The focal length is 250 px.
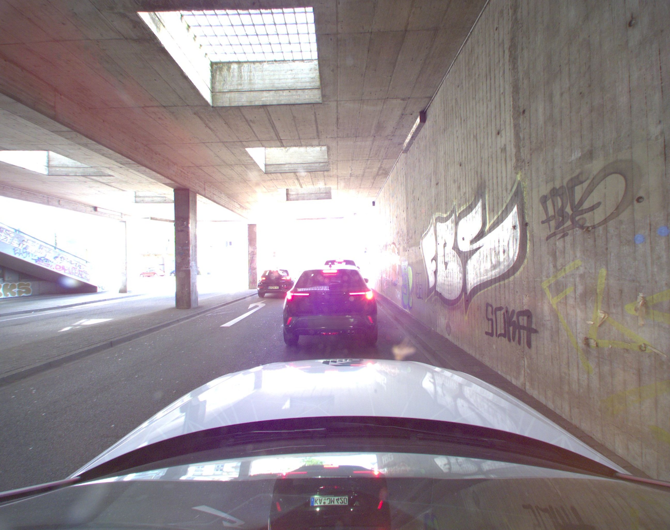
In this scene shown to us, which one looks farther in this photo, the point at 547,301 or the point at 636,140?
the point at 547,301

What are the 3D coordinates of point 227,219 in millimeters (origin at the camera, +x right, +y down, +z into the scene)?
(-7610, -2984, 17067)

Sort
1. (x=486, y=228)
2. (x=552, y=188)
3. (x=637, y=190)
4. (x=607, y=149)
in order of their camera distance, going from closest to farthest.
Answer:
(x=637, y=190), (x=607, y=149), (x=552, y=188), (x=486, y=228)

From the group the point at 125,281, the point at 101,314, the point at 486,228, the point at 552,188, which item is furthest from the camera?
the point at 125,281

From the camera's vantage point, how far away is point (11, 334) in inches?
238

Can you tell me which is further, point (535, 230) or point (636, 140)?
point (535, 230)

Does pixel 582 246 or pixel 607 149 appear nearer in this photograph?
pixel 607 149

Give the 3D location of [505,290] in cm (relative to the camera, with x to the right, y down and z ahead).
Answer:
(205, 33, 310)

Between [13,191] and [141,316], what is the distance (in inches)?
366

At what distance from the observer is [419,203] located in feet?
20.5

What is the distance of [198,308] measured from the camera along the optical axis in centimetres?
865

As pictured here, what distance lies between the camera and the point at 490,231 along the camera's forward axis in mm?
3346

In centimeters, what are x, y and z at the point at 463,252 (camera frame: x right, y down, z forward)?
(201, -17, 408)

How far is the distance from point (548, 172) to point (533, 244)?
27.8 inches

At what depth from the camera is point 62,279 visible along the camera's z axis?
14197mm

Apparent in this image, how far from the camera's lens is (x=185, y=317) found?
7.19m

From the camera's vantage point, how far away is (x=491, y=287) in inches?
133

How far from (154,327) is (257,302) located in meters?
4.48

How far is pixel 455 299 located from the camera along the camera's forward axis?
442cm

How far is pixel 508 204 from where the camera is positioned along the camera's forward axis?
2.97 meters

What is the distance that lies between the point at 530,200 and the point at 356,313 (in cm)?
286

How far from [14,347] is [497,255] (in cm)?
819

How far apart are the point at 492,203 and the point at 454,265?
143 centimetres
